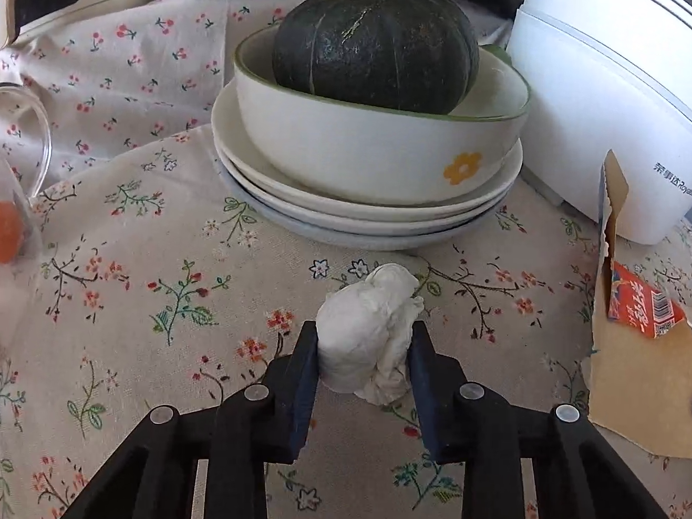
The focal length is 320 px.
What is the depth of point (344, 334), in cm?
10.1
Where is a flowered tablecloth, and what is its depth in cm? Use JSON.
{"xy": [165, 272], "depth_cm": 13.0}
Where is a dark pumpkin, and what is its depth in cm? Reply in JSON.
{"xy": [376, 46], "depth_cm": 10.0}
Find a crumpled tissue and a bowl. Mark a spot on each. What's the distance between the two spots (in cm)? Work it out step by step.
Crumpled tissue: at (367, 332), depth ≈ 10.1 cm
Bowl: at (376, 146), depth ≈ 10.2 cm
Gap across the image ≈ 6.1 cm
Depth gap = 10.2 - 10.1 = 0.1 cm
Total distance = sqrt(gap across the image^2 + depth gap^2) = sqrt(6.1^2 + 0.1^2) = 6.1 cm
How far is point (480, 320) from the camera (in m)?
0.14
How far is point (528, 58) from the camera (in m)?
0.17
